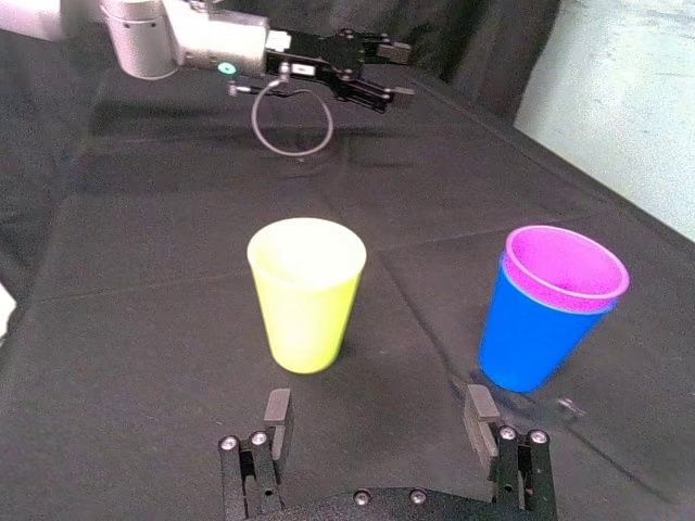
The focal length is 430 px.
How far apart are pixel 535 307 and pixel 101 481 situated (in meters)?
0.236

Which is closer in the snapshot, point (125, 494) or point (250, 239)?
point (125, 494)

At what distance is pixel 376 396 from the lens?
0.859 feet

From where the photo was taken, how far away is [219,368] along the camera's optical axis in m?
0.268

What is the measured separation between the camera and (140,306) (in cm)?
30.2

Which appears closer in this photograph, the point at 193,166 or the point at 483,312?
the point at 483,312

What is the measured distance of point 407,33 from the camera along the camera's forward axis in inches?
32.84

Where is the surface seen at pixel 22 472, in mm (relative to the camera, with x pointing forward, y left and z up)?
(210, 163, -102)

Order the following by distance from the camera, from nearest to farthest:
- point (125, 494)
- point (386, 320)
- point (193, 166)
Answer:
1. point (125, 494)
2. point (386, 320)
3. point (193, 166)

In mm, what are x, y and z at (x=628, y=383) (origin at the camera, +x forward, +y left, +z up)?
(288, -188, -79)

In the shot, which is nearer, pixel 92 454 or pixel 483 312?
pixel 92 454

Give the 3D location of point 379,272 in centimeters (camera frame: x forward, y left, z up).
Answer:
(35.5, -2.3, -0.5)

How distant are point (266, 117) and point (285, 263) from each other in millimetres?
400

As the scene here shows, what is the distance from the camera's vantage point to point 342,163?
0.509 m

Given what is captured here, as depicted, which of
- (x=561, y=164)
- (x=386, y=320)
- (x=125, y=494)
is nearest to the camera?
(x=125, y=494)

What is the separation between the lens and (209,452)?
0.226 meters

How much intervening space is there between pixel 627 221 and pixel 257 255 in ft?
1.372

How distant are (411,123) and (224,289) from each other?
427mm

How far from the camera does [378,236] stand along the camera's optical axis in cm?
39.7

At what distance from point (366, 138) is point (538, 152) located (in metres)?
0.239

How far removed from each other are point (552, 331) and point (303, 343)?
136 mm

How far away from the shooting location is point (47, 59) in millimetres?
789

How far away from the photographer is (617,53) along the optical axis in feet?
2.515
